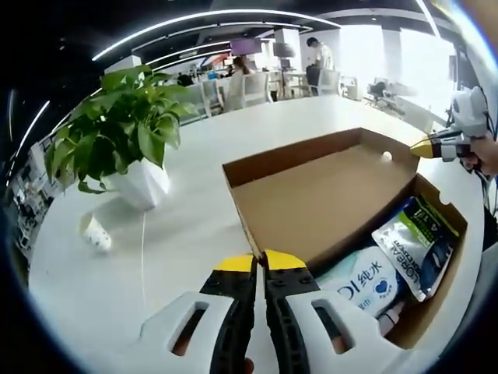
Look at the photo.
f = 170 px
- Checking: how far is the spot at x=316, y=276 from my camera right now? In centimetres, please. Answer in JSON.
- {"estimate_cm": 14.4}
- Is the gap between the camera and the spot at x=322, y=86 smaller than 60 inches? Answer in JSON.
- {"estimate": false}
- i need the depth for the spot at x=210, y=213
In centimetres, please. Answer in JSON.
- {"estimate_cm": 30.7}
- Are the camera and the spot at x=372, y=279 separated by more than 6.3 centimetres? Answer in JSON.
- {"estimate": true}
